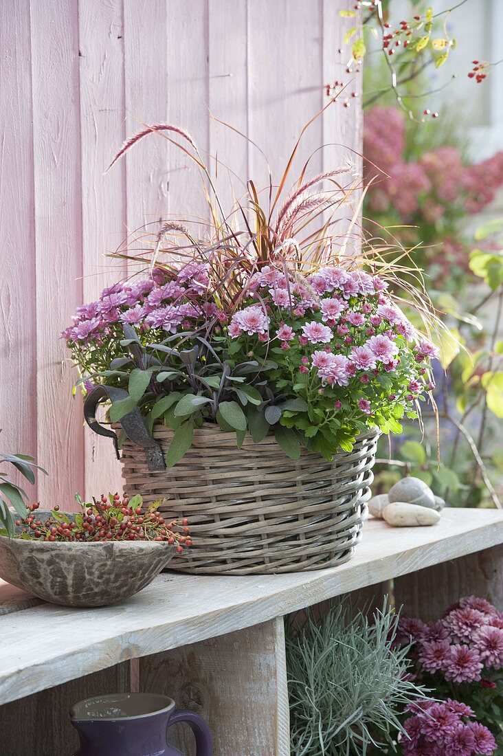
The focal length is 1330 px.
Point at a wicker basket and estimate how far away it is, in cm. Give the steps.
Pixel: (258, 501)
Endpoints: (126, 485), (367, 513)
Size in the image = √((367 - 126)² + (513 - 485)²) = 243 px
Actual size ≈ 35.6 cm
Depth = focal length × actual size / size in the image = 1330 × 35.6 / 243 = 194.8 cm
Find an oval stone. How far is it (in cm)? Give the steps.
Pixel: (409, 515)
Endpoints: (383, 513), (440, 517)
Size in the image = √((440 - 383)² + (517 - 513)²) = 57 px
Actual size ≈ 10.3 cm
Depth = focal length × actual size / size in the image = 1330 × 10.3 / 57 = 240.3 cm
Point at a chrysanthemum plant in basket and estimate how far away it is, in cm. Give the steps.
Pixel: (257, 345)
Endpoints: (151, 127), (348, 553)
Size in the image = √((348 - 151)² + (553 - 127)²) = 469 px
Actual size ≈ 69.2 cm
Depth = focal length × actual size / size in the image = 1330 × 69.2 / 469 = 196.2 cm
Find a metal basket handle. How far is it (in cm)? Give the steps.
Pixel: (126, 423)
Endpoints: (89, 392), (165, 466)
Size in the image = √((165 - 89)² + (466 - 392)²) = 106 px
Actual size ≈ 15.5 cm
Depth = focal length × actual size / size in the image = 1330 × 15.5 / 106 = 194.5 cm
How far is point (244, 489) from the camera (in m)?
1.921
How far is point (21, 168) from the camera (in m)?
2.057
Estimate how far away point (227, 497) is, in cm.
192.9
